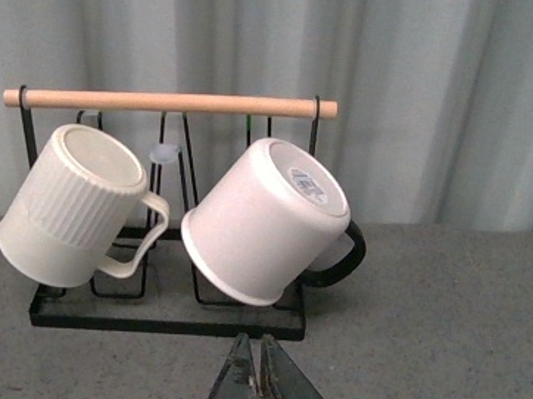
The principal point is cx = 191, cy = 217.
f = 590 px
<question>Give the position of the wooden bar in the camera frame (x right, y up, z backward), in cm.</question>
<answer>(-11.8, 8.9, -44.2)</answer>
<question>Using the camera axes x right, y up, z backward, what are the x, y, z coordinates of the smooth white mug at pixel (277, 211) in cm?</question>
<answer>(5.4, 0.4, -37.6)</answer>
